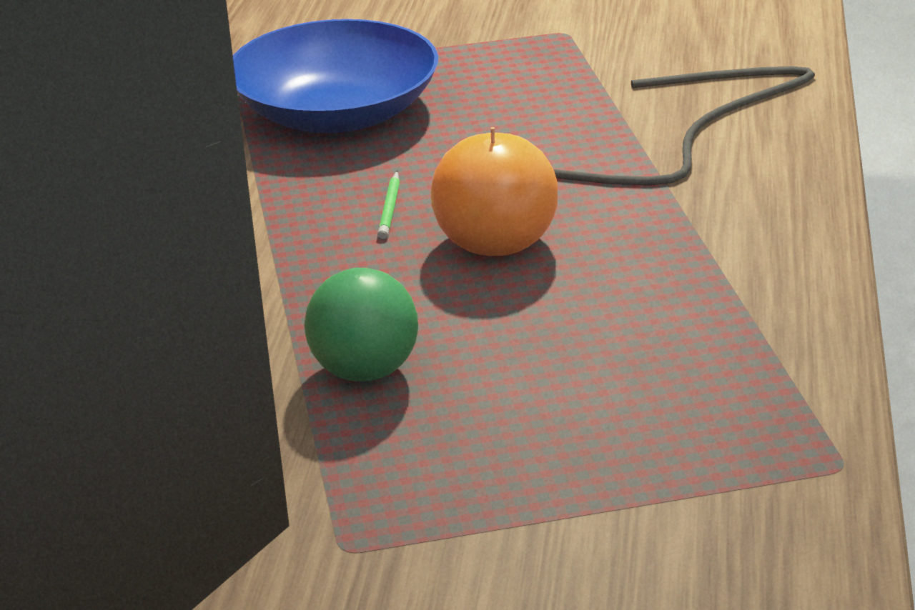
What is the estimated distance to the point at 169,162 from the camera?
61.1 cm

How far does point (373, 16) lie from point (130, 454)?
0.858 m

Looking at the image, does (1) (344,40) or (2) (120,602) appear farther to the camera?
(1) (344,40)

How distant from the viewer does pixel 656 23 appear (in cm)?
141.0

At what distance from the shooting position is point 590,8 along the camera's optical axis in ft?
4.722

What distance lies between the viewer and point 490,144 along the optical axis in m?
1.079

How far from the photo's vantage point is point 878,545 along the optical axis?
0.864 metres

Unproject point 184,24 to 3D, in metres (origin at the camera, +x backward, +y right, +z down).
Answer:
(-0.596, -0.097, -0.099)

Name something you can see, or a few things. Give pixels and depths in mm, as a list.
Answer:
- pen (389, 207): 1156 mm

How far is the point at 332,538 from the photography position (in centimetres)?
88.4

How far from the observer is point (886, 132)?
3112 millimetres

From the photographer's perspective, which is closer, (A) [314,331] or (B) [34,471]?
(B) [34,471]

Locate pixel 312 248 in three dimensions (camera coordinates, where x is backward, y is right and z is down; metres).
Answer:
(-1.128, -0.097, -0.038)

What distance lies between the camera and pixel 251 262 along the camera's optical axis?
0.670m

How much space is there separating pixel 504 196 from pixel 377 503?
0.246 m

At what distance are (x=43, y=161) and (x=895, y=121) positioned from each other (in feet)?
9.096

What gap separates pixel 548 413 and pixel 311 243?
24.6 centimetres

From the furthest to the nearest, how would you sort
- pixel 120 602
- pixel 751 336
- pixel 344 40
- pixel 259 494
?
pixel 344 40, pixel 751 336, pixel 259 494, pixel 120 602
